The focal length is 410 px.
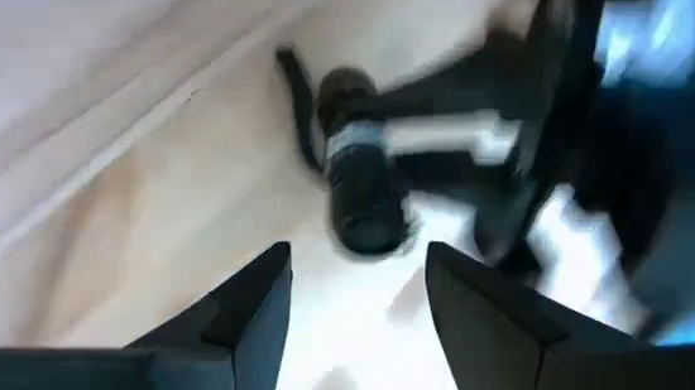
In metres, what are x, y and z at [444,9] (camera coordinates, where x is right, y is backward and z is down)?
(0.062, -0.264, -0.119)

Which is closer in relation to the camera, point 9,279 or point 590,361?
point 590,361

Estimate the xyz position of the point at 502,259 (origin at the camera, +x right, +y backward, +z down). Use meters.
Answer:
(0.077, -0.207, 0.032)

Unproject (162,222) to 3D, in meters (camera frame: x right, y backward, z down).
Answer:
(-0.091, -0.197, 0.014)

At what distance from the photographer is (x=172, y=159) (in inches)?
7.63

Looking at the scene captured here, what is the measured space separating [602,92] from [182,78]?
175 millimetres

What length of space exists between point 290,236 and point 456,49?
0.545 feet

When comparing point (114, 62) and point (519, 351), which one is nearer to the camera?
point (519, 351)

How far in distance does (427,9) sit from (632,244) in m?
0.182

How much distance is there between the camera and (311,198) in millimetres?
240

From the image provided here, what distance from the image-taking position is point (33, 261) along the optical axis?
0.557 feet

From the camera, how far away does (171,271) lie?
203 millimetres

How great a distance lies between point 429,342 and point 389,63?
0.212m

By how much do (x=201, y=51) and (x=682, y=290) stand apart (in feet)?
0.699

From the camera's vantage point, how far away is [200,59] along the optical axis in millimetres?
192

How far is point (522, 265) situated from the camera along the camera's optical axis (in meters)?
0.204

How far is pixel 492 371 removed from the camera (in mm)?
74

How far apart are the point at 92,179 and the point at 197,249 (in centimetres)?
5.9

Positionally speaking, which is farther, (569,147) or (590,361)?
(569,147)

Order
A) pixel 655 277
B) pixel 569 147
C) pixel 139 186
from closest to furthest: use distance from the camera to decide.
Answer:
pixel 655 277 < pixel 569 147 < pixel 139 186

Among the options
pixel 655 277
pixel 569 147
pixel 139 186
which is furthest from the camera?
pixel 139 186

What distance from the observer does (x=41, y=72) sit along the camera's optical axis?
160mm

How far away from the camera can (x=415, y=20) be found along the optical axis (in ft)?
0.833
